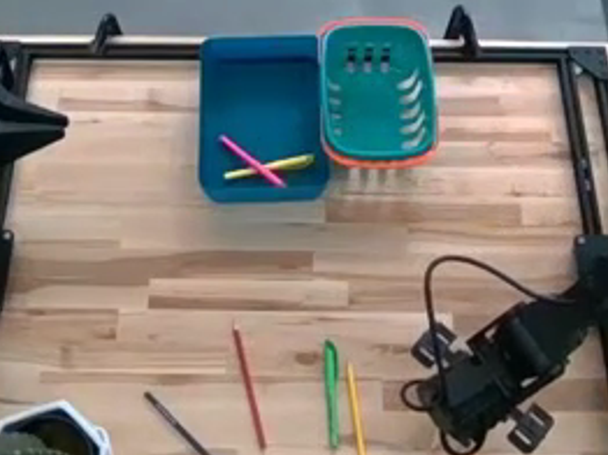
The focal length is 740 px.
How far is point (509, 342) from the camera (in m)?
0.74
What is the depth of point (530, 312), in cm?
73.1
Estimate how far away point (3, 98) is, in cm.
66.7
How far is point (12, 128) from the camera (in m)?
0.65
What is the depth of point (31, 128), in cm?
65.4
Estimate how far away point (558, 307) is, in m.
0.72
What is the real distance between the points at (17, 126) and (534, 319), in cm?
52.3
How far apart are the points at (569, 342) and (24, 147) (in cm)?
54.3
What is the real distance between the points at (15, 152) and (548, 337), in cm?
53.4
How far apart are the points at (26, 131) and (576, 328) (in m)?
0.54
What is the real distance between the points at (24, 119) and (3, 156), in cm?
3.9
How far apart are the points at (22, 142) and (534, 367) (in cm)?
53.2
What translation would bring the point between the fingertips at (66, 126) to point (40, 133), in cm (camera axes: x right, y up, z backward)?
-1.8, -0.7, 1.5
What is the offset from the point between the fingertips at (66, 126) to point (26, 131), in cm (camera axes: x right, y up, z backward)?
-2.9, -0.5, 2.1
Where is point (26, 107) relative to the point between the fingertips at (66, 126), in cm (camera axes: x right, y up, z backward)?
-3.6, 1.7, 0.1
